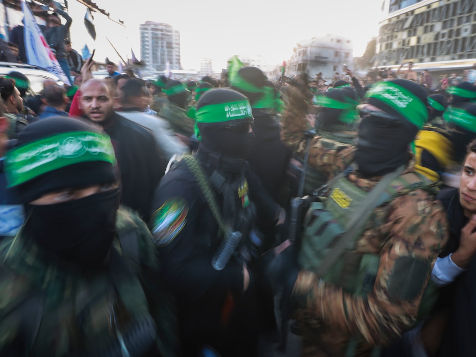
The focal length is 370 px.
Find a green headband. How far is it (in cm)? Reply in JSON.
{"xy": [56, 155], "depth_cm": 71.4}
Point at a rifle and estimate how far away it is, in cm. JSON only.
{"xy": [294, 236], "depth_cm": 122.9}
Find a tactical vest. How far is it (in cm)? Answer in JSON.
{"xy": [335, 225], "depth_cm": 101.4}
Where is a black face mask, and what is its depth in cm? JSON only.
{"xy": [76, 229], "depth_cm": 74.9}
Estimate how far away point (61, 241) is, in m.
0.740
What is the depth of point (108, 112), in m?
1.739
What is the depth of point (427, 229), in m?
0.863
